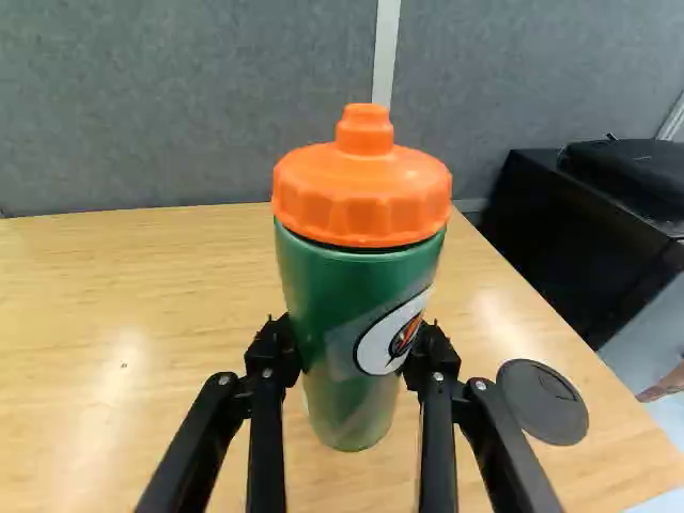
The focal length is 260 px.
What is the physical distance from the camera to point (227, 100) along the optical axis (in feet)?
1.601

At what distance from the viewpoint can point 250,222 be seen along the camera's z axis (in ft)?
1.735

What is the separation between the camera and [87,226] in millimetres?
505

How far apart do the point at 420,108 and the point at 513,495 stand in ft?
2.097

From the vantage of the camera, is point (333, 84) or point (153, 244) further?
point (333, 84)

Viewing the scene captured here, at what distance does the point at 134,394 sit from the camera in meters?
0.268

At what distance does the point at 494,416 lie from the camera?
0.106 meters

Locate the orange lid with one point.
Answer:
[362, 201]

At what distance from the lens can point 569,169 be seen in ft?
1.751

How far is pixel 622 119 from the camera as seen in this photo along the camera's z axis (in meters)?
0.639

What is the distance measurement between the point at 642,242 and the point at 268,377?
1.854ft

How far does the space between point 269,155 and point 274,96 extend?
113 millimetres

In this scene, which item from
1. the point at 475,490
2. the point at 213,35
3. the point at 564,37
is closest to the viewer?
the point at 475,490

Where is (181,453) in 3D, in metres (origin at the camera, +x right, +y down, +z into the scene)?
(-0.060, 0.066, 0.089)

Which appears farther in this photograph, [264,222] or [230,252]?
[264,222]

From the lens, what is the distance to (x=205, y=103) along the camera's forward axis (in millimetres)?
484

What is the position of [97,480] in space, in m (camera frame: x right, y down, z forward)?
(-0.222, 0.187, 0.212)

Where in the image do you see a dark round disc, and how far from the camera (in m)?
(544, 402), 0.275 m

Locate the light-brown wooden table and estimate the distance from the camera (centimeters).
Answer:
(108,322), 33.5 centimeters

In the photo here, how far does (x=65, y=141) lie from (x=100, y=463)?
593 millimetres
